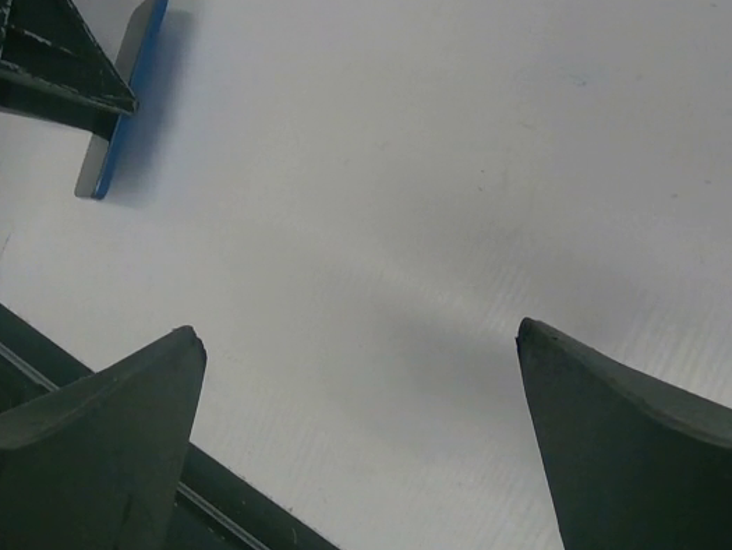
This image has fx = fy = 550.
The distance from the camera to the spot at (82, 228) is 0.410 meters.
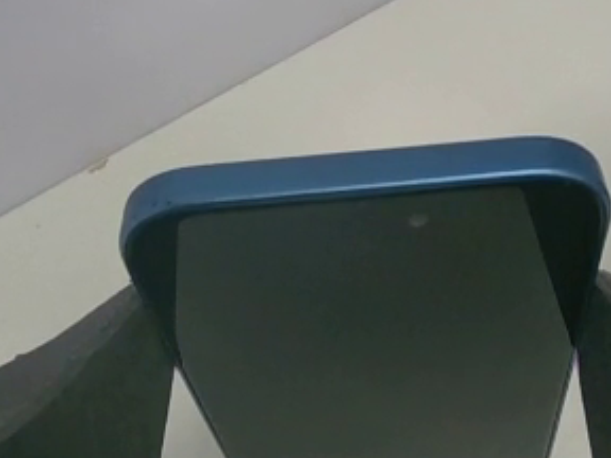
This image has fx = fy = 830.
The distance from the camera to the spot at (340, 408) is 0.158 meters.
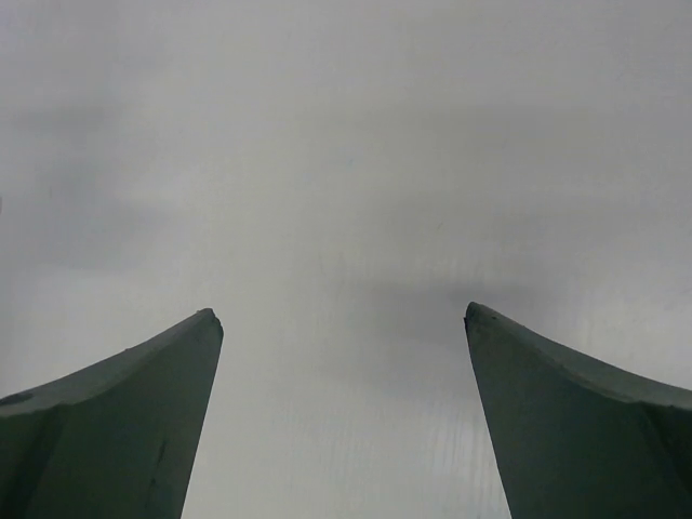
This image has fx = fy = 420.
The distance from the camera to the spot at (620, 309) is 0.231 meters.
